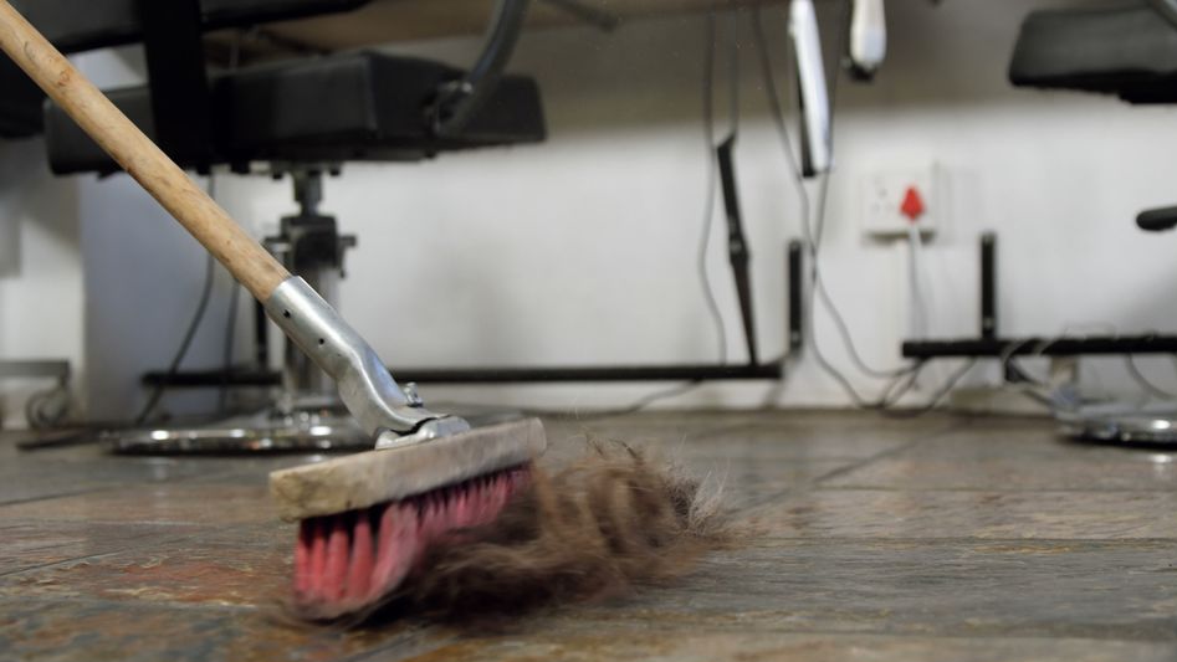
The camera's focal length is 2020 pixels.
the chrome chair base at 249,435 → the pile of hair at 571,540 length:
3.6 feet
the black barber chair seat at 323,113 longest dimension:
1.8 feet
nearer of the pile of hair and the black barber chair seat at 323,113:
the pile of hair
